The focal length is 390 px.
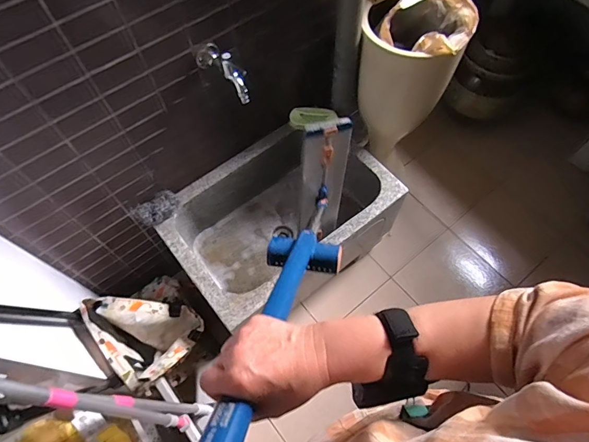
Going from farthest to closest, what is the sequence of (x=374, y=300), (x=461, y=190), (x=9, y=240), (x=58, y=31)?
(x=461, y=190)
(x=374, y=300)
(x=9, y=240)
(x=58, y=31)

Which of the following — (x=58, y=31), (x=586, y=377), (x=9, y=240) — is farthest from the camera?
(x=9, y=240)

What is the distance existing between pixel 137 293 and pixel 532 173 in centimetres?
151.8

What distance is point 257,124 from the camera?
1068 mm

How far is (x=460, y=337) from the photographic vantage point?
12.78 inches

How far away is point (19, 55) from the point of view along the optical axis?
0.606 metres

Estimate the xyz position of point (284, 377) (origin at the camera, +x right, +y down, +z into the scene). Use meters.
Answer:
(-0.008, 0.133, 0.329)

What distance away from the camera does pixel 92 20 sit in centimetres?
63.0

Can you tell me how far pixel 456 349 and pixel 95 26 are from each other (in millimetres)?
696

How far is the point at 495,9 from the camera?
1.431 meters

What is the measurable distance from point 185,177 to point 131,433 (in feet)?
2.040

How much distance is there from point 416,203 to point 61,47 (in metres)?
1.198

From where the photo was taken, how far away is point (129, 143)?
2.783ft

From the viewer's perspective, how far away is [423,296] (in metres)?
1.315

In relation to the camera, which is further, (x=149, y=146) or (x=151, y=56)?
(x=149, y=146)

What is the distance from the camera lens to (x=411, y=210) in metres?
1.468

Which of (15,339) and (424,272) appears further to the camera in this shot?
(424,272)

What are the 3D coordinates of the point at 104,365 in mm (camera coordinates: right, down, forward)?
(-404, 309, 839)

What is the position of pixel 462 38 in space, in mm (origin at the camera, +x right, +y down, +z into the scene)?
(390, -421, 904)

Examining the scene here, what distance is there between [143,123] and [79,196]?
21.7cm

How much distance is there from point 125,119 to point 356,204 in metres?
0.730

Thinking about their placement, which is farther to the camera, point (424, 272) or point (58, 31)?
point (424, 272)

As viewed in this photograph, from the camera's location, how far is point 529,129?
1513 millimetres
